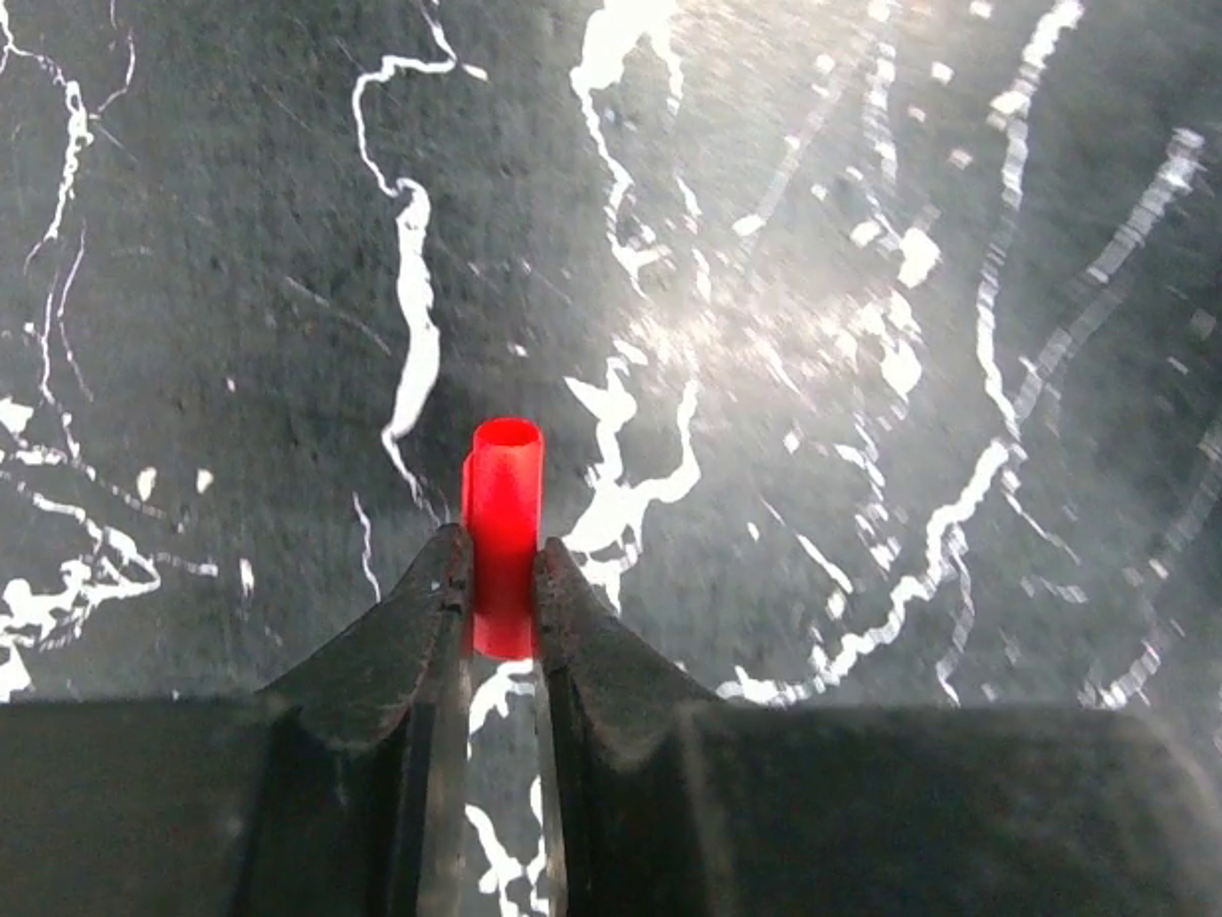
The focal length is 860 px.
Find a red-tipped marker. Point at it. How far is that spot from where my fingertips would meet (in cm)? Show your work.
Where the fingertips would meet: at (501, 552), depth ≈ 14.9 cm
Red-tipped marker: at (504, 462), depth ≈ 13.1 cm
Ahead = object depth - fingertip depth = 13.1 - 14.9 = -1.8 cm
Right of the fingertips ≈ 0.1 cm
Down from the fingertips ≈ -1.6 cm
Total distance = √(ahead² + right² + down²) = √((-1.8)² + 0.1² + (-1.6)²) = 2.4 cm
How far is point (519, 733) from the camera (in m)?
0.202
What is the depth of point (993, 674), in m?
0.196
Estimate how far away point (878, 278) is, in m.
0.155
